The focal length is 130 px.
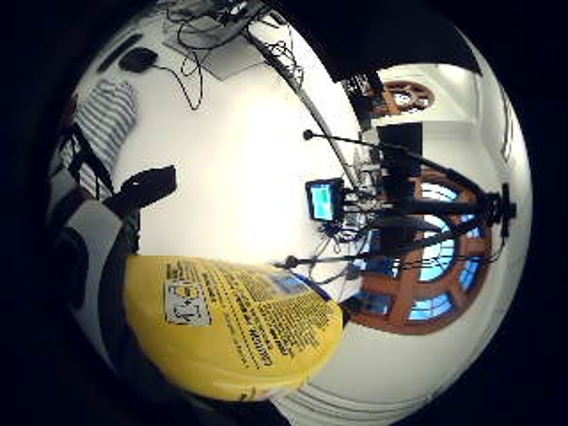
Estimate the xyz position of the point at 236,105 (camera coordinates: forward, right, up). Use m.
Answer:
(0.244, -0.115, 0.224)

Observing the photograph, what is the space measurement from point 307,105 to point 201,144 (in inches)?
18.72

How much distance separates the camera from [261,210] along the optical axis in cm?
30.6

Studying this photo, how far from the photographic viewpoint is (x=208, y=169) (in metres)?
0.216

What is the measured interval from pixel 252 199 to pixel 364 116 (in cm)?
163.4

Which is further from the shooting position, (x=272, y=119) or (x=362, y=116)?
(x=362, y=116)

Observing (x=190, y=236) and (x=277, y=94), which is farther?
(x=277, y=94)

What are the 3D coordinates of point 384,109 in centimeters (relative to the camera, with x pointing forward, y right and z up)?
(223.3, 224.6, 225.3)

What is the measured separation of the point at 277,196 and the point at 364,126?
154.0 cm

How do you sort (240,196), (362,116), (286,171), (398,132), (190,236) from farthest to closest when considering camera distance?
(362,116) > (398,132) > (286,171) > (240,196) > (190,236)

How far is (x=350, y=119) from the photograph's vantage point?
0.834m

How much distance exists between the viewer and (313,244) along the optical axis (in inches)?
18.13

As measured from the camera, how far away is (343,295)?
0.795 meters

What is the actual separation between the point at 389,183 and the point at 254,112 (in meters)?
1.004

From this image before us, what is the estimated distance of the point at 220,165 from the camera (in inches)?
9.18

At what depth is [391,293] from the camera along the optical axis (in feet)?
3.749

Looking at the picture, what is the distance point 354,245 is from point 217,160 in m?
0.909

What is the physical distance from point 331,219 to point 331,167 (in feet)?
0.883

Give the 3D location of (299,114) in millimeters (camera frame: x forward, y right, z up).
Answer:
(401, 37, 310)

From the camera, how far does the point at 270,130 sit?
0.318 m

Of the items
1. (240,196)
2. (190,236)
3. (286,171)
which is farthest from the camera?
(286,171)

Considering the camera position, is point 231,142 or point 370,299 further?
point 370,299

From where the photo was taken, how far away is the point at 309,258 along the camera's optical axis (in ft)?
1.456
